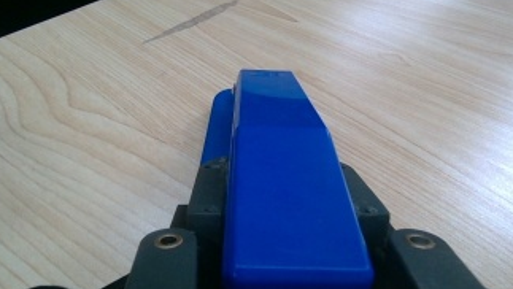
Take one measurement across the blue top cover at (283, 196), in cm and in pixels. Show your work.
Real size ≈ 2.7 cm
Endpoints: (227, 196), (348, 196)
Size in pixels = 348 − 227 = 121 px
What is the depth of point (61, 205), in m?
0.142
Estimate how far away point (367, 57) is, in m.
0.222
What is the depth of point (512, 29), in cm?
25.7
